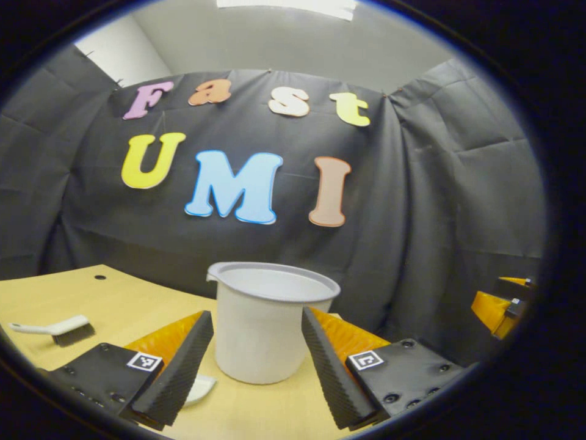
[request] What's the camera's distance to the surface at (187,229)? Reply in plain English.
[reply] From the viewpoint of this photo, the surface at (187,229) is 0.771 metres away.
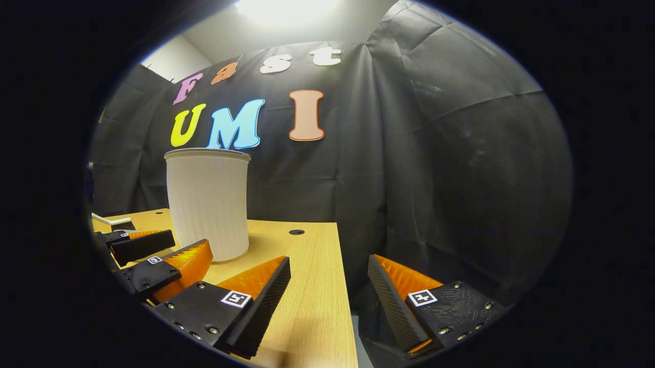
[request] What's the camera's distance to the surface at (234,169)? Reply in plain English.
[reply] From the viewpoint of this photo, the surface at (234,169) is 0.293 metres away.
